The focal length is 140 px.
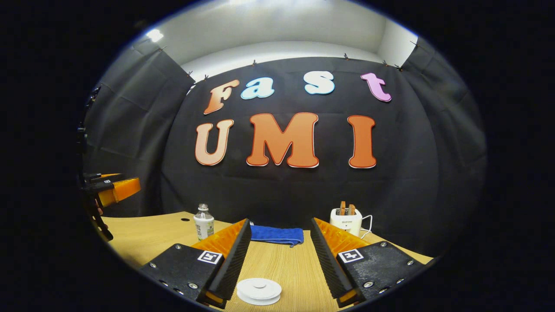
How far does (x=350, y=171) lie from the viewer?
1.822 feet

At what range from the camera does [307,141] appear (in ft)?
2.051

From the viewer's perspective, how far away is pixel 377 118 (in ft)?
1.794

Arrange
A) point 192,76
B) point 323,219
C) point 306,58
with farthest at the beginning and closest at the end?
point 192,76 > point 306,58 > point 323,219

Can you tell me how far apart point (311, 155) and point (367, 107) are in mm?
433

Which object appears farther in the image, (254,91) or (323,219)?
(254,91)

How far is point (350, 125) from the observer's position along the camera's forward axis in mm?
580

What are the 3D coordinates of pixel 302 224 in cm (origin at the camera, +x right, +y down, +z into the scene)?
(11.6, 35.6, 58.8)

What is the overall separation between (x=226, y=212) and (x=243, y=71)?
1132 mm

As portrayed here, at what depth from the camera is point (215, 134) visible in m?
0.759

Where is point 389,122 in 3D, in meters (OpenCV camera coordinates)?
(0.581, -0.219, 0.523)

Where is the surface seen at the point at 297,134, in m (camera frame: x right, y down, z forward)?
(0.088, -0.131, 0.642)

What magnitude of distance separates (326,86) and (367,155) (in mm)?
492

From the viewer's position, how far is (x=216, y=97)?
2.776 feet

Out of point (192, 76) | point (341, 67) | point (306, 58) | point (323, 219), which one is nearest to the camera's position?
point (323, 219)

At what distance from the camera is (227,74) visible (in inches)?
34.73

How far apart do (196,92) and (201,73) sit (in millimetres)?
411

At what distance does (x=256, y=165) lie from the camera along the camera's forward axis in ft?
2.206

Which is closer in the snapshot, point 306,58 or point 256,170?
point 256,170

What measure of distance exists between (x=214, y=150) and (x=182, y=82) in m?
1.028

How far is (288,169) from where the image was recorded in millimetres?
631

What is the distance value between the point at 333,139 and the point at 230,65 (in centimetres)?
119.0

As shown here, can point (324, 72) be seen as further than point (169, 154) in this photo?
No
